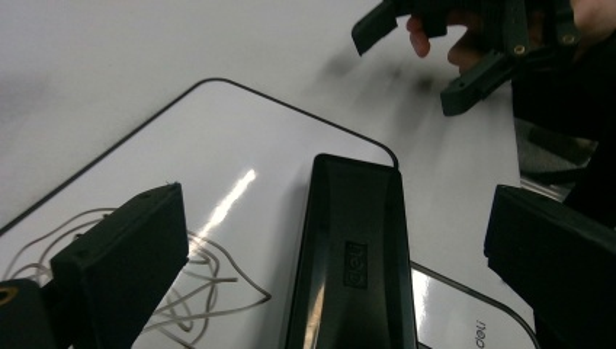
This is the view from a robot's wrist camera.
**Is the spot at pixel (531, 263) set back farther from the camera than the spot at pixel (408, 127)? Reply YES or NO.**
NO

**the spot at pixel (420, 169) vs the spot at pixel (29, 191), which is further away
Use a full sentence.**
Given the spot at pixel (420, 169) and the spot at pixel (29, 191), the farther one from the lens is the spot at pixel (420, 169).

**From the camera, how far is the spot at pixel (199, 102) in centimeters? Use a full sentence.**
Measured from the camera, the spot at pixel (199, 102) is 22.5 centimeters away.

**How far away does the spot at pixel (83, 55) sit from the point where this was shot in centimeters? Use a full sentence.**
From the lens, the spot at pixel (83, 55) is about 24.4 centimeters away.

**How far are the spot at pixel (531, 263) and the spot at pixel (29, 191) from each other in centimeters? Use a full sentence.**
The actual distance between the spot at pixel (531, 263) and the spot at pixel (29, 191) is close to 21.8 centimeters.

